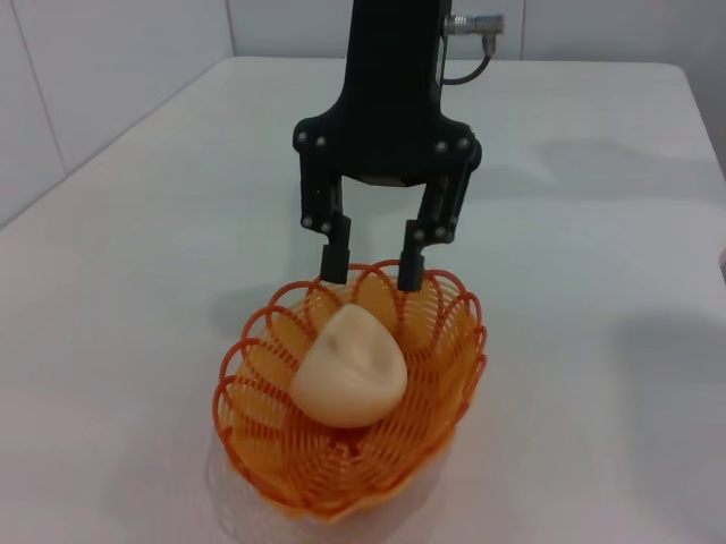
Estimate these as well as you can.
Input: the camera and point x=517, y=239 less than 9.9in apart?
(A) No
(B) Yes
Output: (A)
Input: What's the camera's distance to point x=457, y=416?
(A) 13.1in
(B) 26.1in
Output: (A)
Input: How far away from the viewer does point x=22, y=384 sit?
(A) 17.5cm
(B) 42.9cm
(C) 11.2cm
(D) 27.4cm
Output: (B)
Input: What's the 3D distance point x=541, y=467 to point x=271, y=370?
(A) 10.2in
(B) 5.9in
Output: (B)
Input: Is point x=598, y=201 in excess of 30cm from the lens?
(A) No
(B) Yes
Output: (B)
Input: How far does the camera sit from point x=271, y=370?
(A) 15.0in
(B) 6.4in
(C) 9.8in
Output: (A)
